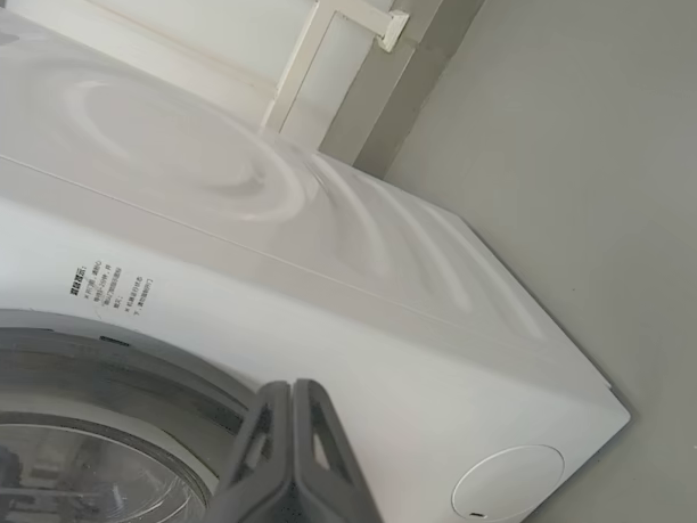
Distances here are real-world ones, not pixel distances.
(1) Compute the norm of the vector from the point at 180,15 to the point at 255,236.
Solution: Best guess: 926 mm.
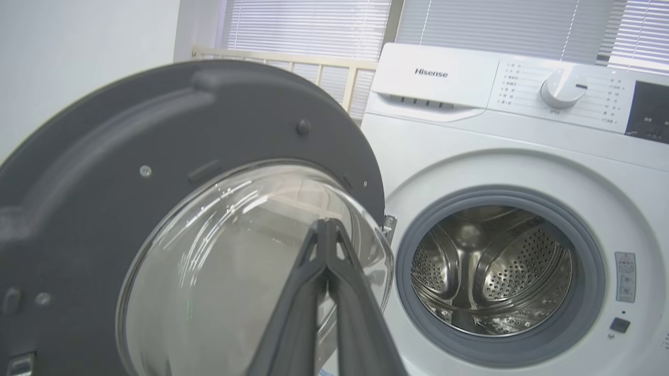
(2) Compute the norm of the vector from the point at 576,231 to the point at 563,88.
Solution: Best guess: 227 mm.
